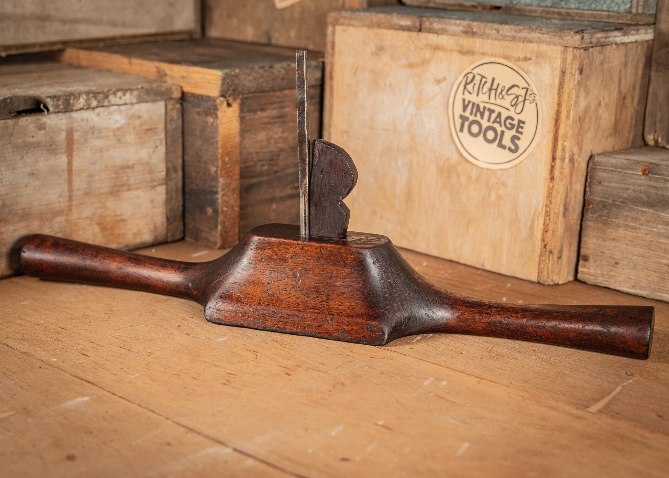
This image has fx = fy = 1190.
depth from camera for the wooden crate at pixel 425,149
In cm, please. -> 92.4 centimetres
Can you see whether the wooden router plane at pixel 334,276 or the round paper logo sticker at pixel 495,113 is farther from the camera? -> The round paper logo sticker
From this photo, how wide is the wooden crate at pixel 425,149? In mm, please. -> 241 millimetres
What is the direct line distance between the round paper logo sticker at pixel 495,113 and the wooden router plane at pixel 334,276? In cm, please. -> 20.9 centimetres
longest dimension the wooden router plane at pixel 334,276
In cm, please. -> 40.6 centimetres
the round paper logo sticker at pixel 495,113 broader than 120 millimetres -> Nope
